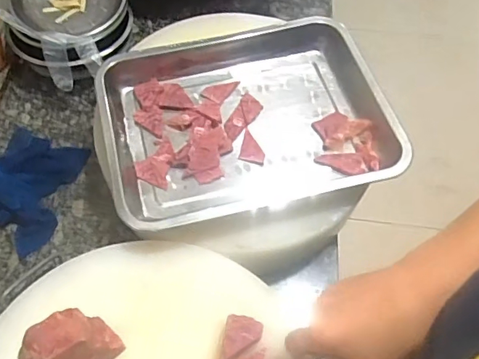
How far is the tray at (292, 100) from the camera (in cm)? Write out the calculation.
Opposite edges: (105, 180), (400, 124)
Actual span ~ 38.3 cm
Span in pixels = sqrt((400 - 105)**2 + (180 - 124)**2) = 300 px
Focal length ~ 490 px
Distance = focal length * actual span / span in pixels = 490 * 38.3 / 300 = 62.6 cm
